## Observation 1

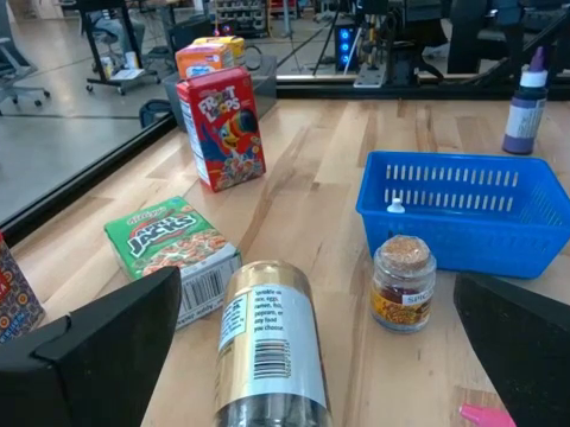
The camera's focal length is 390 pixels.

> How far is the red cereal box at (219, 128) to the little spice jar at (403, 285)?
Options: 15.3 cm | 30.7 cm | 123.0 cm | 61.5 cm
30.7 cm
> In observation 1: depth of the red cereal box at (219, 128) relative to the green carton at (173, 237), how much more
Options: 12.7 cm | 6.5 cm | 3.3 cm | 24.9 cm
12.7 cm
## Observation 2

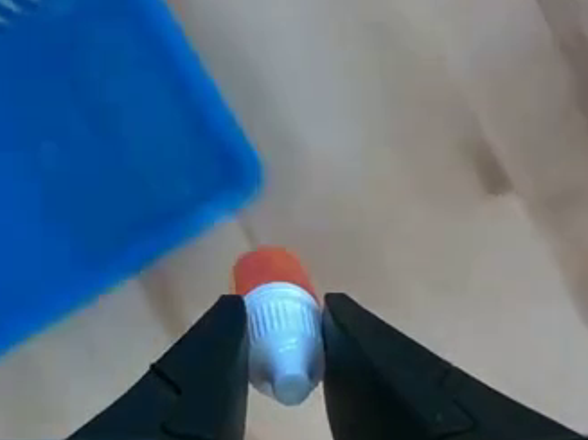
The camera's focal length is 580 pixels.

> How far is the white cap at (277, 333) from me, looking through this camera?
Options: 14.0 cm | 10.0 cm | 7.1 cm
10.0 cm
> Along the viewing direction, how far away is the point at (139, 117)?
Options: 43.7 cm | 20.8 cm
20.8 cm
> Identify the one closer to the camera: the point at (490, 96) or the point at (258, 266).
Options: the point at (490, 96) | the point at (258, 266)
the point at (258, 266)
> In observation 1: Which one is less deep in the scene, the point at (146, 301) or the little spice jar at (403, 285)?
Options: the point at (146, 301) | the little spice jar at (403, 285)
the point at (146, 301)
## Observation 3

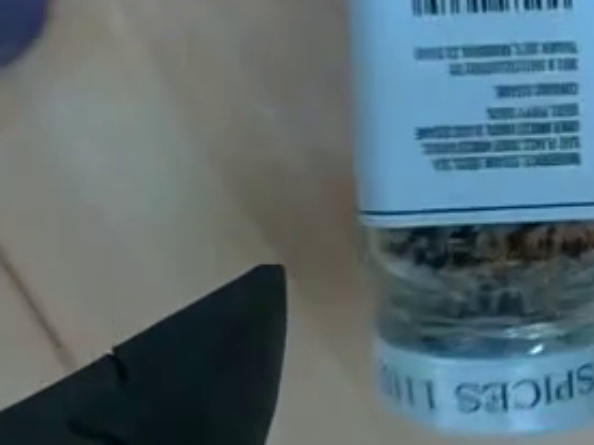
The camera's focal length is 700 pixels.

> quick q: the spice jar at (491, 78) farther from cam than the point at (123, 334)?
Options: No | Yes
No
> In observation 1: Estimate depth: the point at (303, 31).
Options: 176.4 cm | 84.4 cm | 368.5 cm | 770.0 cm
368.5 cm
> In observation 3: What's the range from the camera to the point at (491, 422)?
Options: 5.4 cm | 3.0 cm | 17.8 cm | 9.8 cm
9.8 cm
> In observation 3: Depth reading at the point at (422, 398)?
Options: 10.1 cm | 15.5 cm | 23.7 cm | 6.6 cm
10.1 cm
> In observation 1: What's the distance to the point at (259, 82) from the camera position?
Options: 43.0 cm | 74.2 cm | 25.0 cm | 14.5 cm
74.2 cm
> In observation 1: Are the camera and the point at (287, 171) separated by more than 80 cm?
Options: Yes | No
No
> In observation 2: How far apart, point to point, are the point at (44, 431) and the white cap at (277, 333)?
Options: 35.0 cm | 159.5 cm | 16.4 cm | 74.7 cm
16.4 cm
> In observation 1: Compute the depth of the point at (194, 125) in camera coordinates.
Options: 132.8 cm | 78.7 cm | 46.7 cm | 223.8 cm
46.7 cm
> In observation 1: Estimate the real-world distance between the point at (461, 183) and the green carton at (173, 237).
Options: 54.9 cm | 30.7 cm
30.7 cm
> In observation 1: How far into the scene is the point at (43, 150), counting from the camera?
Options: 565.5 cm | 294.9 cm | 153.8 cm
294.9 cm
